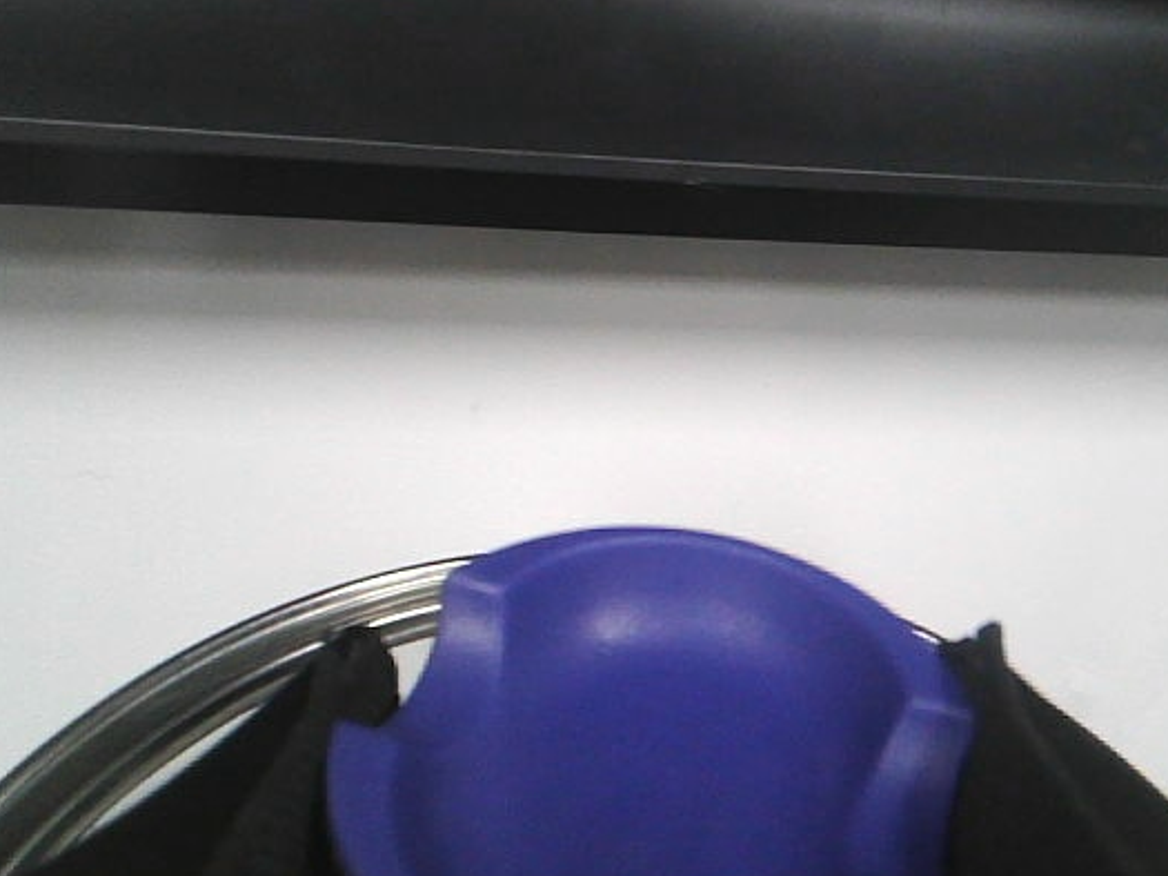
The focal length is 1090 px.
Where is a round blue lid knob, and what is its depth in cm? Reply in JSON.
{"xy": [668, 754], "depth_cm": 11.1}
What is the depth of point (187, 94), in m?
0.292
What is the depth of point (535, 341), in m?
0.391
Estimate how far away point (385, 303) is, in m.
0.377
